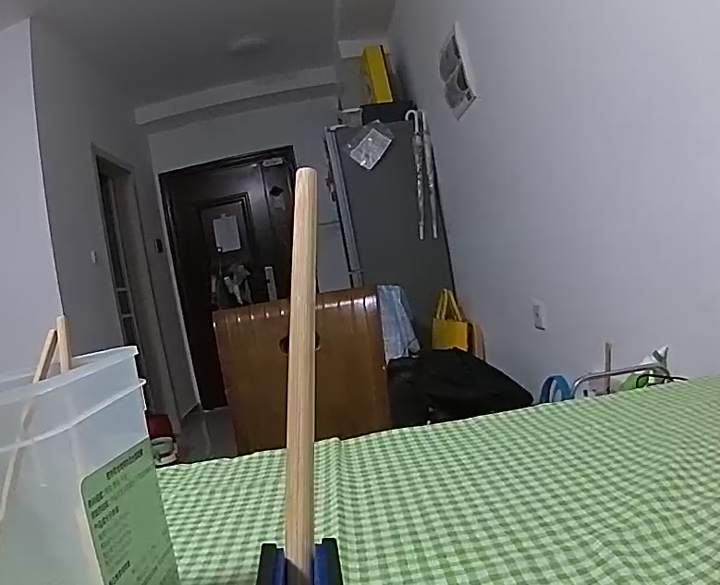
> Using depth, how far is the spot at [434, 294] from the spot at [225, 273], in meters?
Approximately 2.29 m
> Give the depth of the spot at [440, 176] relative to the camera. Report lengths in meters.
Approximately 3.06 m
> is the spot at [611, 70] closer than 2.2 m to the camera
Yes
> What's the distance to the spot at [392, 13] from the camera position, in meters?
Approximately 3.33 m
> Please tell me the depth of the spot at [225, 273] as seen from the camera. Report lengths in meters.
Approximately 4.86 m
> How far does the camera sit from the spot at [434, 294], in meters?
Approximately 3.20 m
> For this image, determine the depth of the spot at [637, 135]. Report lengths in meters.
Approximately 1.14 m
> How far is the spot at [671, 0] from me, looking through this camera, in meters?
Approximately 0.88 m
